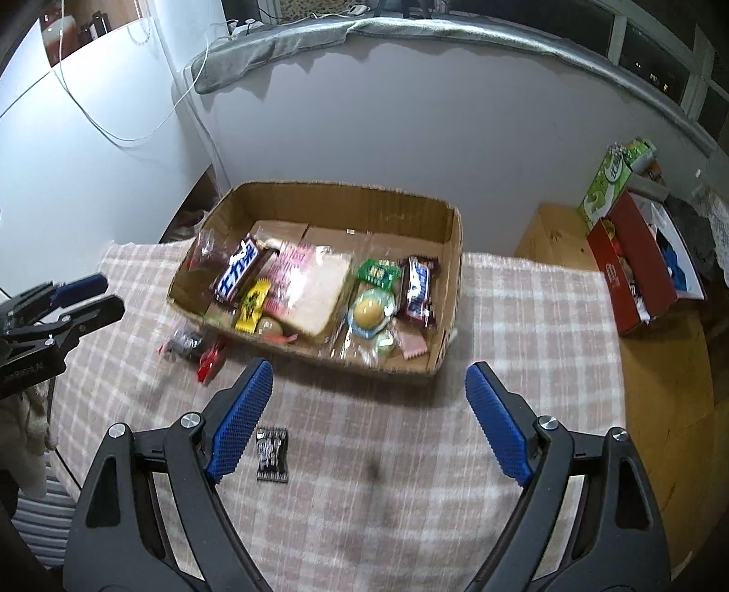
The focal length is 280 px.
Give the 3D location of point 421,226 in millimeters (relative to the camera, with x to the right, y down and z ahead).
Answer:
(59, -73, 286)

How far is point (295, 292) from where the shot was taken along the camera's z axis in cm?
24.2

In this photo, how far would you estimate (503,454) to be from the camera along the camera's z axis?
7.1 centimetres

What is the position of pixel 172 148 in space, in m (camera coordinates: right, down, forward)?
(-0.483, -0.363, 0.514)

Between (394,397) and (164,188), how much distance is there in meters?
0.690

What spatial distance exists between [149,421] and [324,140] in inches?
26.25

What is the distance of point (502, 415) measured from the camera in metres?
0.077

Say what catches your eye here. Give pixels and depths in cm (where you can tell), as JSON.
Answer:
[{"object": "cardboard box", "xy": [450, 236]}, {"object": "wooden side table", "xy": [556, 239], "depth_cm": 59.6}, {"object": "yellow packet", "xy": [251, 305], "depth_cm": 22.4}, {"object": "blue chocolate bar", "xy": [237, 271], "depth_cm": 22.9}, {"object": "small black packet", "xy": [272, 454], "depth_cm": 20.3}, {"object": "bread packet", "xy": [315, 284], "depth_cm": 24.6}]

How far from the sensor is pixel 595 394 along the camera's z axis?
0.659 feet

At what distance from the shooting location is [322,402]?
233 mm

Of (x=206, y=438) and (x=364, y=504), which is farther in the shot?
(x=364, y=504)

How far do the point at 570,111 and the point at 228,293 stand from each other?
737 millimetres

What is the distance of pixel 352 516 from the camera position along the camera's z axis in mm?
179

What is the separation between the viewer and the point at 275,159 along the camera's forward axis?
674mm

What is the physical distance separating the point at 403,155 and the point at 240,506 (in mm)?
721

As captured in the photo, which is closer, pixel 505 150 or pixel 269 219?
pixel 269 219

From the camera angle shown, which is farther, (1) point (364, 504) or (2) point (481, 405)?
(1) point (364, 504)

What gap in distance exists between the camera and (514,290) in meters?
0.268
